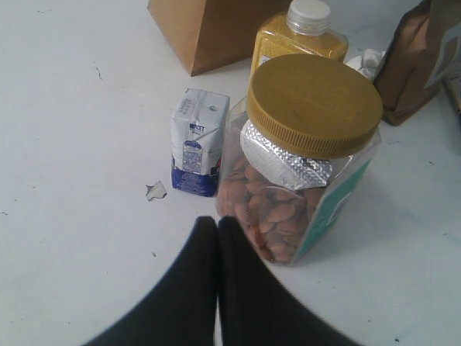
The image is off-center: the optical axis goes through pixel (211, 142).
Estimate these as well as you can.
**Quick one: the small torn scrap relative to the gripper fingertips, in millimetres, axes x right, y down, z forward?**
(-61, 18, 263)

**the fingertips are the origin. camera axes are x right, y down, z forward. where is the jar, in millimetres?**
(59, -26, 125)

